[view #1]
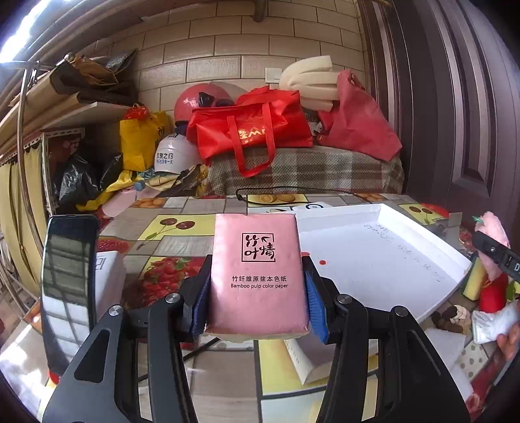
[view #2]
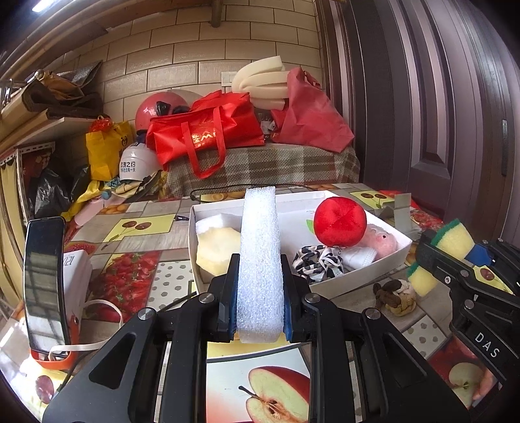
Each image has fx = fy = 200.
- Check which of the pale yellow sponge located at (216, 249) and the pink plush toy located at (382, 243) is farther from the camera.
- the pink plush toy
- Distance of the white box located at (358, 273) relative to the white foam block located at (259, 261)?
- 0.16 m
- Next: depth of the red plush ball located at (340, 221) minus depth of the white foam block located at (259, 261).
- 0.11 m
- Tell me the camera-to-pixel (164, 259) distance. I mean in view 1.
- 0.27 m
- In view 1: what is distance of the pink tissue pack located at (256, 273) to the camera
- 0.09 m
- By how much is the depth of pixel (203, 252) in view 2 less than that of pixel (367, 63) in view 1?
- 0.55 m
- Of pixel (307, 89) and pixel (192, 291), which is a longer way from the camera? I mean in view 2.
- pixel (307, 89)
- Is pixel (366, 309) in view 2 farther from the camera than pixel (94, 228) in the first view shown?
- nope
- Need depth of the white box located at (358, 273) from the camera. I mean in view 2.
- 0.20 m
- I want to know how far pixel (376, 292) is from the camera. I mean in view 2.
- 0.20 m
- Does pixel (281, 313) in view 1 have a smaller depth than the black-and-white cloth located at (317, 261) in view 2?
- yep
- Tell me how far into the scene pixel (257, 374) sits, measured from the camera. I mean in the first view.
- 0.13 m
